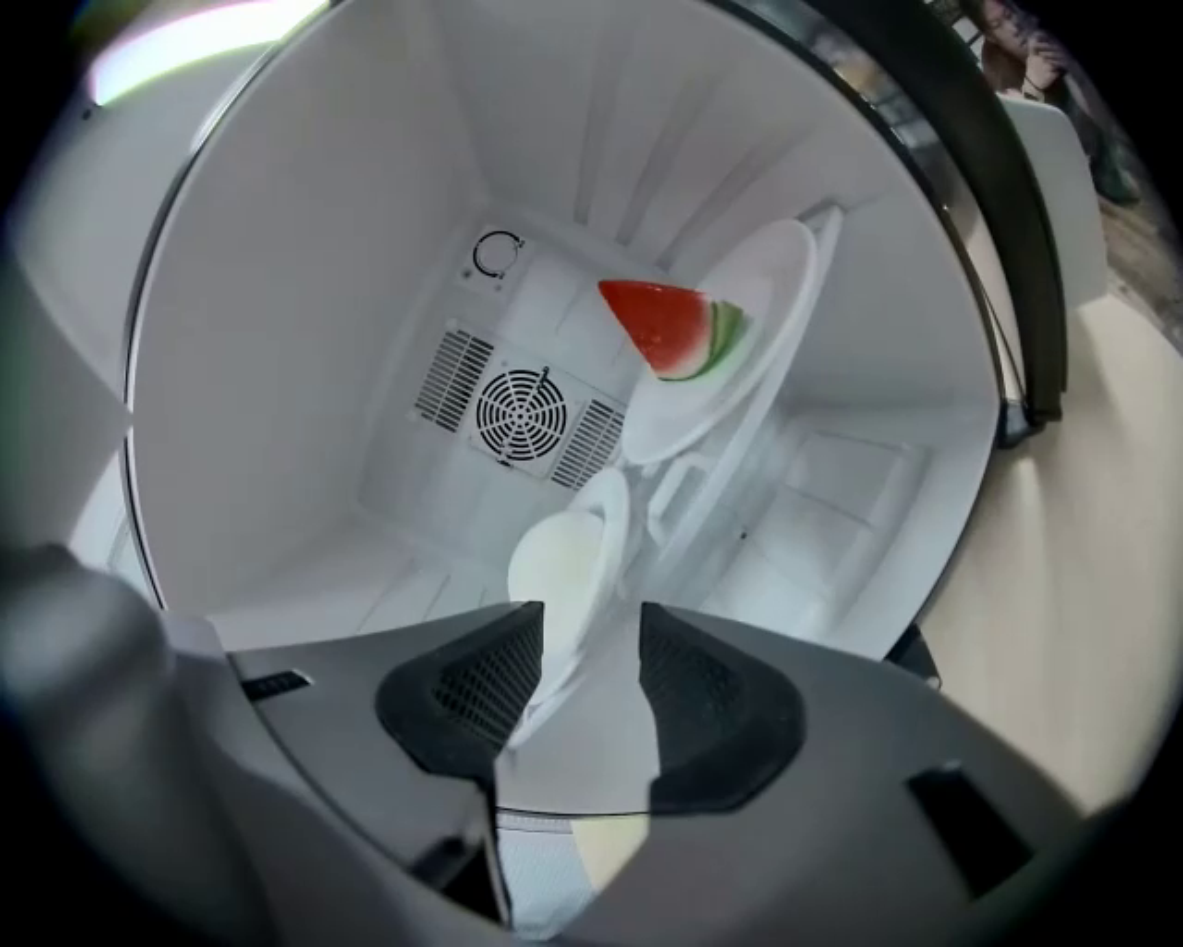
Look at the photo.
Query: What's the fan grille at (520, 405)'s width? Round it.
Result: Looks like 0.08 metres.
